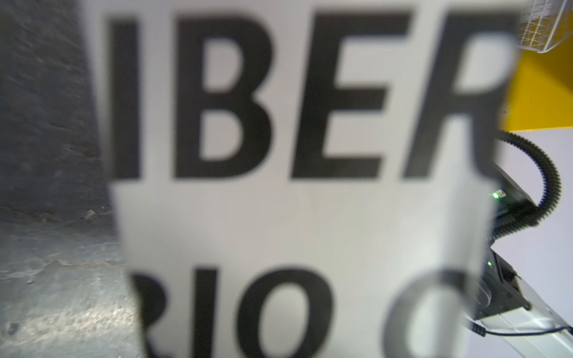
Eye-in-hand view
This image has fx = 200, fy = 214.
The z-distance from the camera to point (257, 326) is 6 centimetres.
As the crow flies, point (121, 266) to point (101, 311) is 3 centimetres.
The image puts point (121, 266) at a depth of 15 centimetres.
The distance from point (86, 44) to point (94, 240) is 12 centimetres.
Point (94, 240) has a depth from the camera of 14 centimetres.
Looking through the camera, point (101, 311) is about 14 centimetres away.
